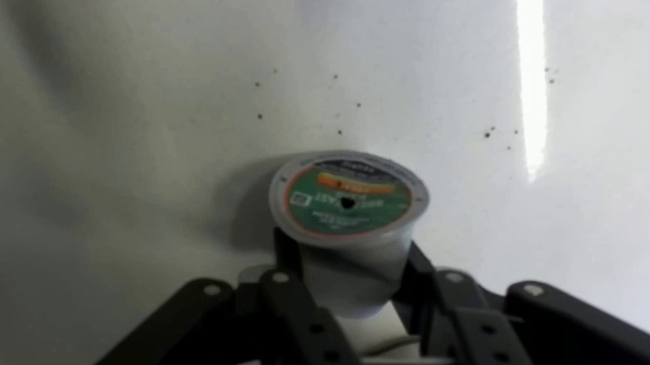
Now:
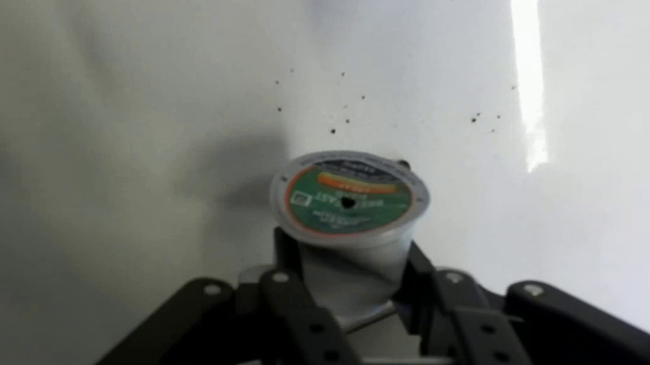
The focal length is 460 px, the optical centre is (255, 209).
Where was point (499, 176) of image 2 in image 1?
[504, 194]
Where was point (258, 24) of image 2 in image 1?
[238, 14]
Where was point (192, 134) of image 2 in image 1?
[159, 142]
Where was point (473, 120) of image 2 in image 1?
[479, 132]
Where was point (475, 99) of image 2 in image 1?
[482, 109]
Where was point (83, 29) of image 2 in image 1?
[27, 14]
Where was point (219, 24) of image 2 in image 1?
[192, 14]
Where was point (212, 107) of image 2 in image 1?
[182, 111]
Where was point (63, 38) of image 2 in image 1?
[2, 24]
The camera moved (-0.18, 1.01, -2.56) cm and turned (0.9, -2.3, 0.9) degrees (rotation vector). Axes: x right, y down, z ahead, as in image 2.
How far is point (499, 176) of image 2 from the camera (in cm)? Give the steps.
Same point in image 1: (504, 194)
Lens distortion: small
Corrected for the turn = (504, 194) rotated by (-0.9, 2.3, -0.9) degrees = (528, 197)
Parallax in x = 528 - 499 = 29 px
Pixels from centre = 528 - 255 = 273 px
Depth = (focal length * move right - pixels from centre * move ahead) / parallax = (460 * (-0.18) - 273 * (-2.56)) / 29 = (-82.8 - (-698.88)) / 29 = 616.08 / 29 = 21.2 cm
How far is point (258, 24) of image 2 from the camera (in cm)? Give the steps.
Same point in image 1: (238, 14)
Lens distortion: small
Corrected for the turn = (238, 14) rotated by (-0.9, 2.3, -0.9) degrees = (254, 23)
Parallax in x = 254 - 258 = -4 px, too small to triangulate
Depth by eye ~ 17.6 cm
